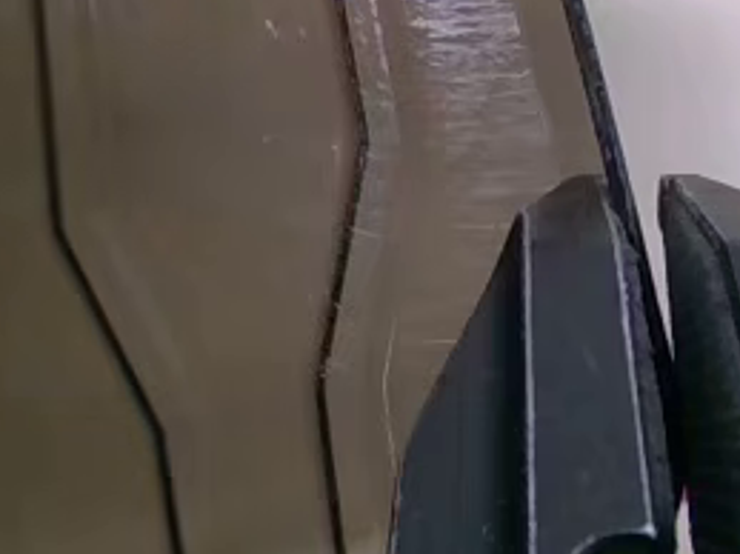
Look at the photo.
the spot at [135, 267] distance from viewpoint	12 centimeters
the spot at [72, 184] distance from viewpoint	12 centimeters
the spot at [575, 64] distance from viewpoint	11 centimeters
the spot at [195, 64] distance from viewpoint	12 centimeters
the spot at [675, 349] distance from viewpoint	8 centimeters
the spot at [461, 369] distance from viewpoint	7 centimeters
